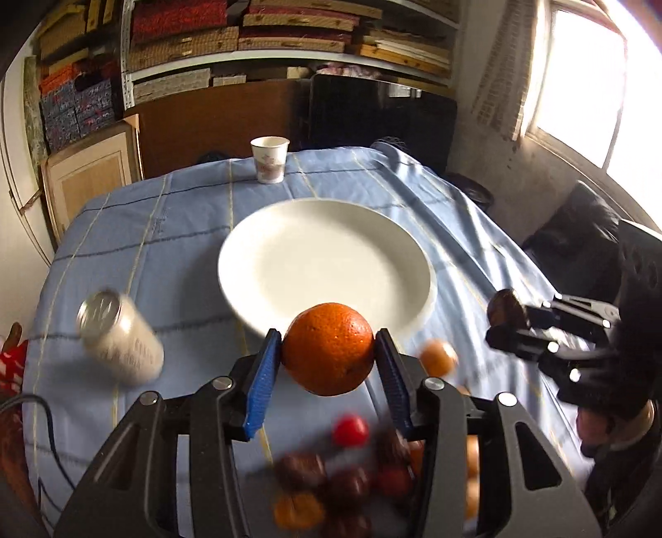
Can you estimate how far the spot at (x=175, y=360) is from the spot at (x=147, y=202), in centimeters? Round it.
They're about 37 centimetres apart.
farther from camera: the spot at (x=147, y=202) or the spot at (x=453, y=124)?
The more distant is the spot at (x=453, y=124).
Which sits in front relative to the camera, the spot at (x=175, y=360) or the spot at (x=399, y=484)?
Should be the spot at (x=399, y=484).
please estimate depth for the spot at (x=302, y=149)
Report lengths in centimeters. Round it.
Roughly 123 centimetres.
